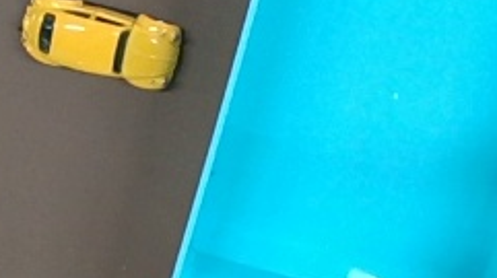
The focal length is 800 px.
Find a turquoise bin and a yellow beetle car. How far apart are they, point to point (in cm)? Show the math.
Turquoise bin: at (473, 13), depth ≈ 53.6 cm
Yellow beetle car: at (69, 33), depth ≈ 52.3 cm
Difference in the image plane ≈ 27.0 cm
Depth difference = 53.6 − 52.3 = 1.3 cm
Total distance = √(difference in the image plane² + depth difference²) = √(27.0² + 1.3²) = 27.0 cm
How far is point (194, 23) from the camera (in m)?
0.54
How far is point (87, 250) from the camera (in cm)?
59.0
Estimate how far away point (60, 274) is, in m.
0.60
